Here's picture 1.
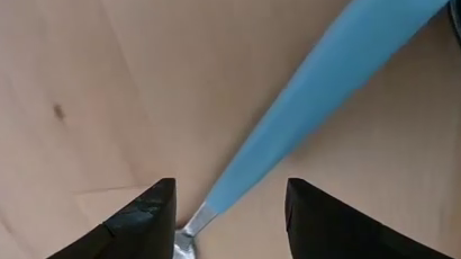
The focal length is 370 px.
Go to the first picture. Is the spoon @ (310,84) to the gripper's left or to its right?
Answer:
It's right for the spoon @ (310,84).
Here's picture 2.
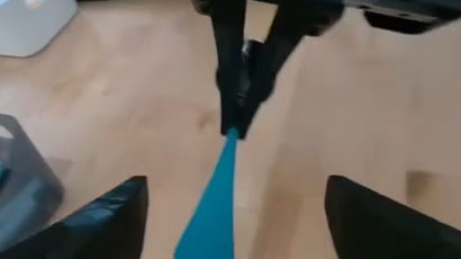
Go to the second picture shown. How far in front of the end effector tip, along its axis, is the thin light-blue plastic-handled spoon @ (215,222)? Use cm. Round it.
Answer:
1 centimetre ahead.
